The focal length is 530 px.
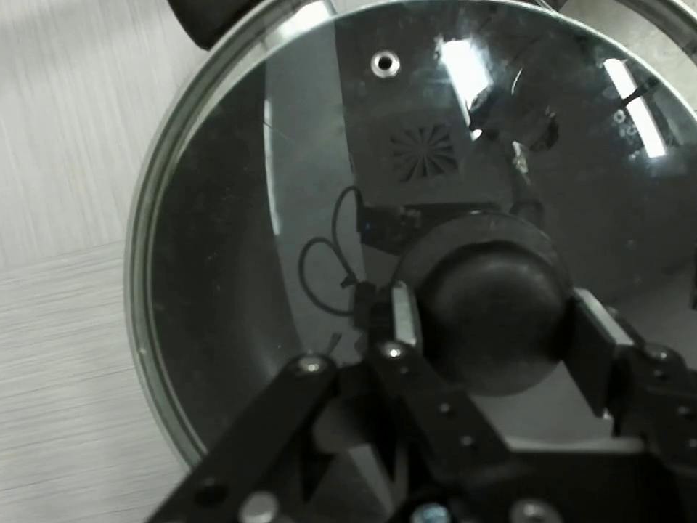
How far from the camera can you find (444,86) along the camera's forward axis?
0.674ft

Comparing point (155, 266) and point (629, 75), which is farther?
point (155, 266)

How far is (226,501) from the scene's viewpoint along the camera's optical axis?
84 mm

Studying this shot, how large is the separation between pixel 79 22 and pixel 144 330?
213mm

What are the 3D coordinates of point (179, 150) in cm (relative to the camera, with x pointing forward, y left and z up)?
(21.9, 6.7, 4.4)

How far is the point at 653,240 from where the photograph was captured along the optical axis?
209mm

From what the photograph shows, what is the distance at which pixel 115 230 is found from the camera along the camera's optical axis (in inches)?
13.48

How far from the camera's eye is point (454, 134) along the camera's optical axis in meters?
0.208

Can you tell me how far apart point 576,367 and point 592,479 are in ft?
0.226

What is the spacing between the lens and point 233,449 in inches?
3.74

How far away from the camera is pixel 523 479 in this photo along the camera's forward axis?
77mm

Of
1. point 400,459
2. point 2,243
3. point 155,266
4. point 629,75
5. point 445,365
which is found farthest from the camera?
point 2,243

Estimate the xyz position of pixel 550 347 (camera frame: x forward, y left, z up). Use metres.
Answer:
(0.158, -0.062, -0.026)

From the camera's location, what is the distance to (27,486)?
36.0cm

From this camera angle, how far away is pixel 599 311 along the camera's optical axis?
5.70 inches

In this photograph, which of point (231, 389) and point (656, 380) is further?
point (231, 389)

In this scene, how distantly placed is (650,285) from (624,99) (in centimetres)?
7.6

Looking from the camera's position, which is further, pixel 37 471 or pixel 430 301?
pixel 37 471

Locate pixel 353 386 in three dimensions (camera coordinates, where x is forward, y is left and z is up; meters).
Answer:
(0.120, -0.001, -0.028)

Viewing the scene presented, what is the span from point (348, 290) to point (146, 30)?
0.221 m

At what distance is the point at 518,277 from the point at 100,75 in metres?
0.292

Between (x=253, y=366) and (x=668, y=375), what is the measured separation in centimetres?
16.3

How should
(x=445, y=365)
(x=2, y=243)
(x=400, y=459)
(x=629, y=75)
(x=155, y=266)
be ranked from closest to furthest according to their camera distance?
(x=400, y=459) < (x=445, y=365) < (x=629, y=75) < (x=155, y=266) < (x=2, y=243)
